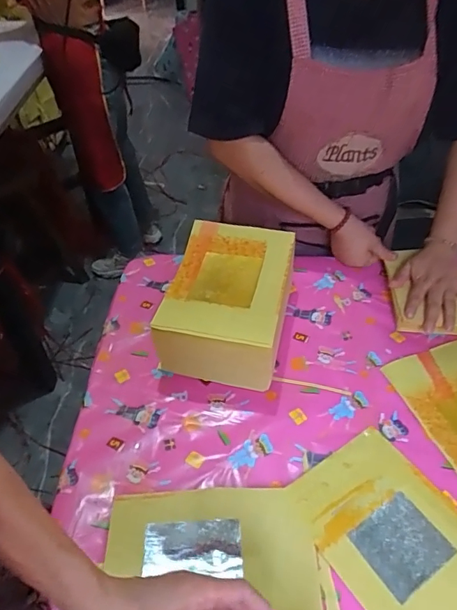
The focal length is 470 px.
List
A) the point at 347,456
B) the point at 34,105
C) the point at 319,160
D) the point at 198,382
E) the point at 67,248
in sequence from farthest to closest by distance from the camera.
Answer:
the point at 34,105 → the point at 67,248 → the point at 319,160 → the point at 198,382 → the point at 347,456

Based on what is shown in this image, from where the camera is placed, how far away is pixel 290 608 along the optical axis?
0.483 meters

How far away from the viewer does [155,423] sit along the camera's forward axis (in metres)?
0.636

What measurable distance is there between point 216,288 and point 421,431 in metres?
0.331

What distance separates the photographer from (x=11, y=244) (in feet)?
6.062

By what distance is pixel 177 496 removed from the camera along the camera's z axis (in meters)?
0.556

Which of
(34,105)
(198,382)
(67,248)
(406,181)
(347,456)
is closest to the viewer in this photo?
(347,456)

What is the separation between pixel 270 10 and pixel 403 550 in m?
0.732

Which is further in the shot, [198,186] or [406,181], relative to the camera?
[198,186]

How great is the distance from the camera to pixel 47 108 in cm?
238.2

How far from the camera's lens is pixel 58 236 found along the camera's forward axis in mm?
1874

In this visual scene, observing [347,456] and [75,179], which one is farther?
[75,179]

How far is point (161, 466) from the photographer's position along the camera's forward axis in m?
0.595

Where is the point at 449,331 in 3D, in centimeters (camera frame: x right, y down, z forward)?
(32.6, 3.9, 69.9)

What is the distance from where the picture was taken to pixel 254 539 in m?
0.524

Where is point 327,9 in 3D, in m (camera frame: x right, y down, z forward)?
(0.167, -0.500, 0.802)

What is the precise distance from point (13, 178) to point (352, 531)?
1748mm

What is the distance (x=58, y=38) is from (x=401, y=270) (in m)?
1.280

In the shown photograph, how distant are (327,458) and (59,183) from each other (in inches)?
64.28

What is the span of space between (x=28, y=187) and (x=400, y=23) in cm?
149.5

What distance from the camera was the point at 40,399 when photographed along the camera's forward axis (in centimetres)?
156.1

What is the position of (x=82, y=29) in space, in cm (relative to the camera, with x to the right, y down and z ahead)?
(-44.0, -83.0, 142.3)

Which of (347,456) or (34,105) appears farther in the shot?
(34,105)
